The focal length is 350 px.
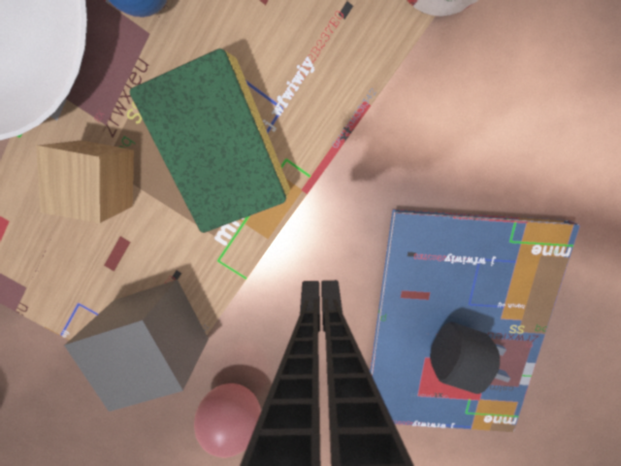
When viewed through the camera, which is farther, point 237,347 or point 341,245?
point 237,347

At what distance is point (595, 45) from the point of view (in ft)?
0.768

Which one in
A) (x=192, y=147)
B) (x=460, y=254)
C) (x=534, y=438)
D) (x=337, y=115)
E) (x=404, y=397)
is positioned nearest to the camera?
(x=192, y=147)

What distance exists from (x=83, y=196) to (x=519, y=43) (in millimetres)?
303

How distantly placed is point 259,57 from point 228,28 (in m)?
0.027

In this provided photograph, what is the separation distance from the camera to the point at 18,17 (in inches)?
9.17

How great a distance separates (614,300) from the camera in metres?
0.294

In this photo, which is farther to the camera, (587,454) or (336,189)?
(587,454)

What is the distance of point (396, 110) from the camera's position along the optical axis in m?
0.250

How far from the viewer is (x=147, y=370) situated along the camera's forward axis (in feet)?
0.823

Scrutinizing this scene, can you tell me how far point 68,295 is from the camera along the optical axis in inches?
11.98

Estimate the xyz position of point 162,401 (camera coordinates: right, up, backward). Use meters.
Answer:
(-0.142, -0.162, -0.341)

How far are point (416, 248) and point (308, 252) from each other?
0.278 ft

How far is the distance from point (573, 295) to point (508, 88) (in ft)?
0.585

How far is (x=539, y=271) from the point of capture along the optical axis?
27.4cm

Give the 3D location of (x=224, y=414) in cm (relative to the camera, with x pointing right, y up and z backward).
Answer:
(-6.9, -14.6, -28.5)

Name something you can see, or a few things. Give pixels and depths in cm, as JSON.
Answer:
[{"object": "block", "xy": [84, 180], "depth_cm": 22.7}, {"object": "book", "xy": [471, 290], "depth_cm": 28.1}, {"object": "plug", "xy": [466, 358], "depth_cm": 25.2}, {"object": "sponge", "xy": [212, 140], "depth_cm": 22.5}, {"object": "cube", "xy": [140, 347], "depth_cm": 24.5}, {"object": "ball", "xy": [226, 419], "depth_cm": 28.3}]

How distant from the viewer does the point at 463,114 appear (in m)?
0.250
